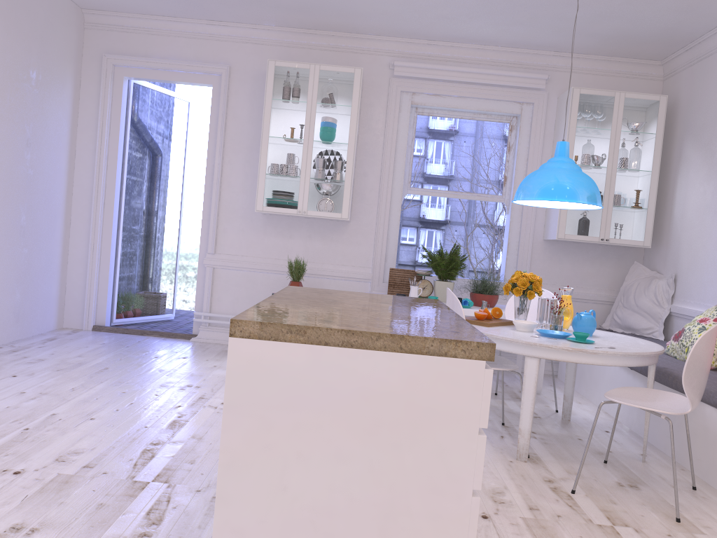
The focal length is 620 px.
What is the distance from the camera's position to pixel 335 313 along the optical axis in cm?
183

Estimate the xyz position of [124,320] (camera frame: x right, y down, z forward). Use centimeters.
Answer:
(-233, 51, 620)

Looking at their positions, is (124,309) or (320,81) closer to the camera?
(320,81)

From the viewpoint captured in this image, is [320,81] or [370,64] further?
[370,64]

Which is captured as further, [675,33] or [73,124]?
[73,124]

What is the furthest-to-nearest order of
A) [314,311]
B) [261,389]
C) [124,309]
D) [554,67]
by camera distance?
[124,309] → [554,67] → [314,311] → [261,389]

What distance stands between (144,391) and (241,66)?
320 cm

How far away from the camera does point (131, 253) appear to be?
6218mm

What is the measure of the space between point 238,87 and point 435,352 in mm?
4784

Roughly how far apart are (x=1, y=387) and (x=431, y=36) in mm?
4316

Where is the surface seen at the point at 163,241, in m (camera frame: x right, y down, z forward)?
(-2.07, -0.29, 6.60)

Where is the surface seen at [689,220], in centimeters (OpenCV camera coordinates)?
(267, -39, 501)

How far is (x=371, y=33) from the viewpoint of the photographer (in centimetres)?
558

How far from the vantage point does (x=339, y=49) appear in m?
5.70

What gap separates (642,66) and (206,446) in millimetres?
5036

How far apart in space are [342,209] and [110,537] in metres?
3.65

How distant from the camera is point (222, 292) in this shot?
19.1ft

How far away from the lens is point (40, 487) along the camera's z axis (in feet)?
7.88

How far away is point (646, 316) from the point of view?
5253mm

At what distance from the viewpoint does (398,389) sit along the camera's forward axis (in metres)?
1.53

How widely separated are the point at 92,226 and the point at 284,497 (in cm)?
489

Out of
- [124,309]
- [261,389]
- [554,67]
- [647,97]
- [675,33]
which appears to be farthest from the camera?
[124,309]

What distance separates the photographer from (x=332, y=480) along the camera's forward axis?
1536mm
